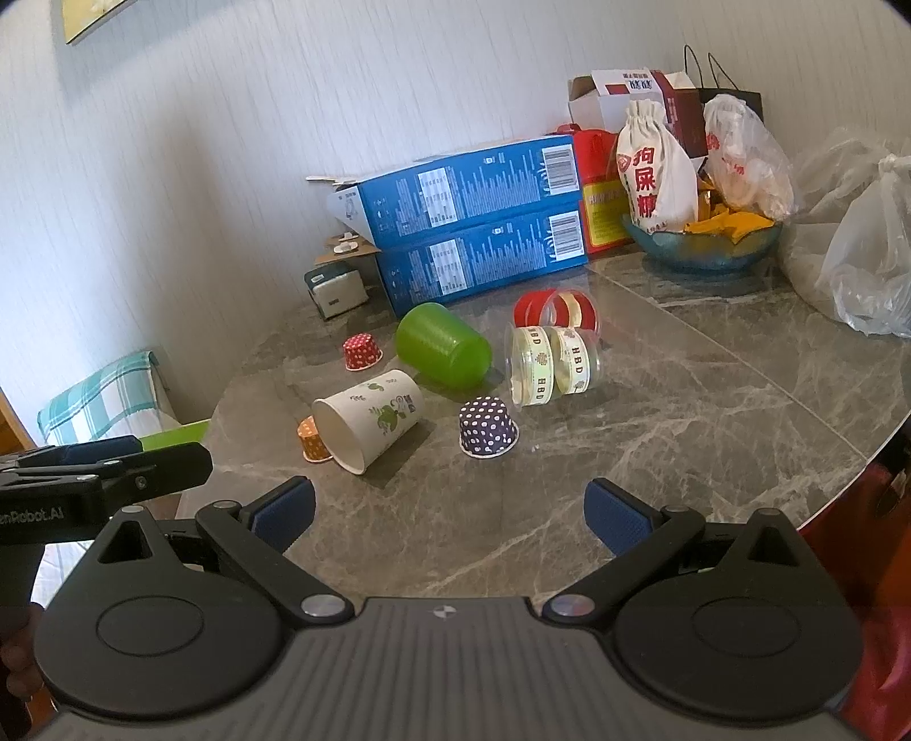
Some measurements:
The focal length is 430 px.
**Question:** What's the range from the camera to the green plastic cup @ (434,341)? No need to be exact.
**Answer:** 41 cm.

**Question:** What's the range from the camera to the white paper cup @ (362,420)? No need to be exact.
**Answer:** 33 cm.

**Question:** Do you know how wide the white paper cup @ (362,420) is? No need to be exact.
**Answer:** 6 cm.

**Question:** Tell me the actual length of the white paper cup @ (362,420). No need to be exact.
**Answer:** 10 cm.

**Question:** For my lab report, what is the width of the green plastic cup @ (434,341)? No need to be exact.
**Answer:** 6 cm.

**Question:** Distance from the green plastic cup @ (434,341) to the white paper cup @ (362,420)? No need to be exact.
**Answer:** 12 cm.

